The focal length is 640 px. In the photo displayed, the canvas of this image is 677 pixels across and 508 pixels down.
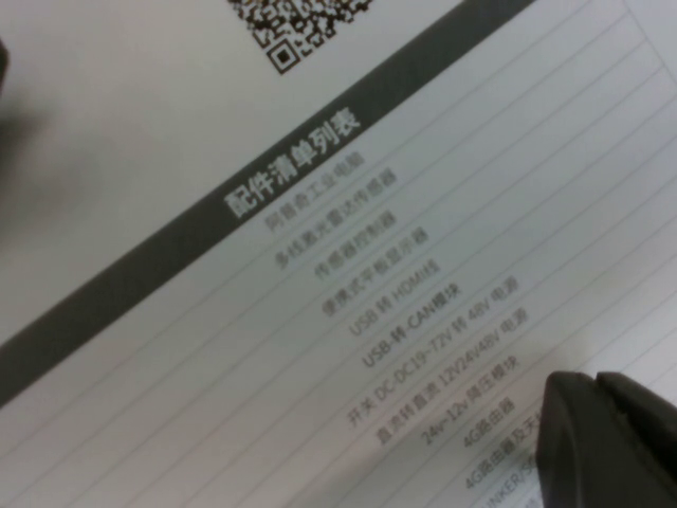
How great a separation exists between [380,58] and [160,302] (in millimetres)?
60

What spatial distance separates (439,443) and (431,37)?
77 millimetres

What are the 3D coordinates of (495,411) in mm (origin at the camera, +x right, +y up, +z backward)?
(31, -28, -123)

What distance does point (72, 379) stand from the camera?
0.111 meters

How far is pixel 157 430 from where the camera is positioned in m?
0.113

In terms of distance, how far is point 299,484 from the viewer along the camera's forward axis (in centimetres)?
11.7

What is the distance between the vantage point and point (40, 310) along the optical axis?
0.110m

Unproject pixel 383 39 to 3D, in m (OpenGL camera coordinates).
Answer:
(0.009, 0.042, -0.121)

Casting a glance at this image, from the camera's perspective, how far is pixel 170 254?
0.371 feet

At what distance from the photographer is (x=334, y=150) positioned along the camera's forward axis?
4.65 inches

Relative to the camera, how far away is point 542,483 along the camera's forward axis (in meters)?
0.112

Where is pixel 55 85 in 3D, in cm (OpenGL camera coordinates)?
(-4.8, 3.1, -11.1)

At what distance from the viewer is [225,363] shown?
11.4 centimetres

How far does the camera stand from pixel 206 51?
0.115 metres

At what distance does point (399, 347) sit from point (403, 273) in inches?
0.55

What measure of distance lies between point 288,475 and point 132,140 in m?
0.066

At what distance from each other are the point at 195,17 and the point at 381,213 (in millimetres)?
48
